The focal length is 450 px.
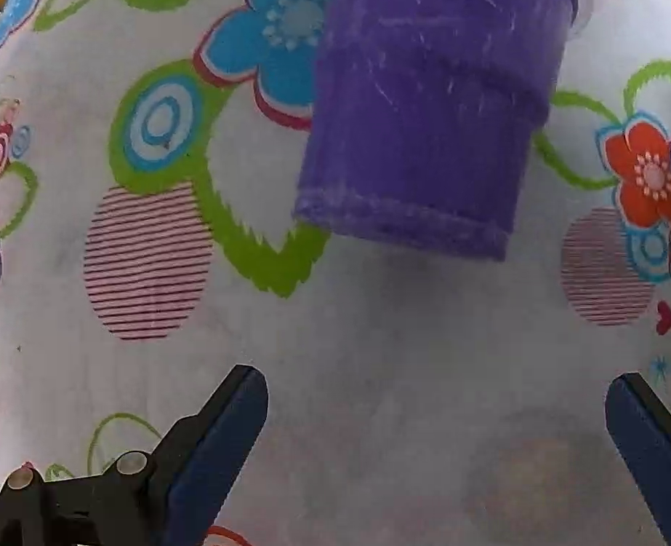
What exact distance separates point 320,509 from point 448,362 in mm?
61

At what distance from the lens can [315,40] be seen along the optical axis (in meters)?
0.15

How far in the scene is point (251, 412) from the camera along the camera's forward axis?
11.1 cm

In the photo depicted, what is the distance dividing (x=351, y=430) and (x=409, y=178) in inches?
3.12

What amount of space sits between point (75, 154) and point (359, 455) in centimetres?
16.3

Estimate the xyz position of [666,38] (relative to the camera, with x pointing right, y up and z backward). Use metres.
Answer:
(0.130, 0.097, -0.126)

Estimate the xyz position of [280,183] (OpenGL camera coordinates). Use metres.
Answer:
(-0.019, 0.029, -0.144)

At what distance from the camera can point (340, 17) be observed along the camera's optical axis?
90 millimetres

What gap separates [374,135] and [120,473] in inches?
3.32

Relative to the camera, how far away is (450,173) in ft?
0.27

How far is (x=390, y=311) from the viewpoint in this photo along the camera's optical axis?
131mm

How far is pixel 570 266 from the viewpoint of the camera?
12.2 centimetres

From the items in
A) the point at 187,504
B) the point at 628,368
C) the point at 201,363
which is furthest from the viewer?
the point at 201,363

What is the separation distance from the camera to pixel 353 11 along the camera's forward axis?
8.6 centimetres

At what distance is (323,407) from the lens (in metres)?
0.13

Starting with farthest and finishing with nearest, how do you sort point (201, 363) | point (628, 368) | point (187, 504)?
point (201, 363) → point (628, 368) → point (187, 504)

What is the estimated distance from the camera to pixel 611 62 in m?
0.13

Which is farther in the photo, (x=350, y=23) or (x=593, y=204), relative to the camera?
(x=593, y=204)

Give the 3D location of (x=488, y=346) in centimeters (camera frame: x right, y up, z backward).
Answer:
(4.4, -2.2, -12.4)

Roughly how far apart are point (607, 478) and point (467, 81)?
122mm

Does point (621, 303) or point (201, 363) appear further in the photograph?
point (201, 363)

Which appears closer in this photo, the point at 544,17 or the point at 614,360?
the point at 544,17

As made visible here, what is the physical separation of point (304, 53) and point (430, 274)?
0.09 m
